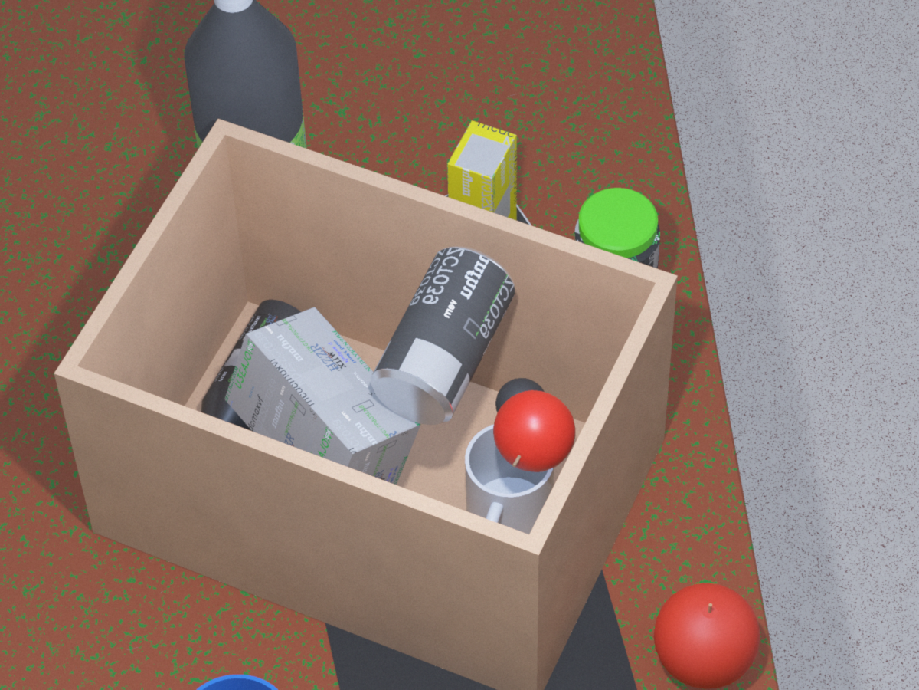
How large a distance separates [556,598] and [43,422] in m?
0.482

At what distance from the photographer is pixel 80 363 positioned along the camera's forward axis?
6.408 feet

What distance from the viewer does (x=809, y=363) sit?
3.231 metres

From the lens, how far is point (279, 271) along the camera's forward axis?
2190 millimetres

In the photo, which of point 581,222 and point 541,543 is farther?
point 581,222

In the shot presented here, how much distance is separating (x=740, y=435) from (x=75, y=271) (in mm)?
1124

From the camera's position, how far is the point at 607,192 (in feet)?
6.981

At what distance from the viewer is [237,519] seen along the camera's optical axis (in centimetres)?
200.2

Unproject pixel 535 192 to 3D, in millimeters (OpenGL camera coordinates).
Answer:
(65, 131, -2316)

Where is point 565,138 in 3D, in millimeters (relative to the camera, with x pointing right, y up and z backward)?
(92, 180, -2350)

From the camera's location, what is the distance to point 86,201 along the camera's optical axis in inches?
91.29

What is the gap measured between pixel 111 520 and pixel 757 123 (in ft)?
5.112

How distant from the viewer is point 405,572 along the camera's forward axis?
1954 mm

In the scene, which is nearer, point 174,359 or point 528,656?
point 528,656

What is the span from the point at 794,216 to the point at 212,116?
139.1 centimetres

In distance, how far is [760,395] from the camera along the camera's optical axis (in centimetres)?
320.6

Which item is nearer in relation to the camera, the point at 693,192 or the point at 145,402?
the point at 145,402
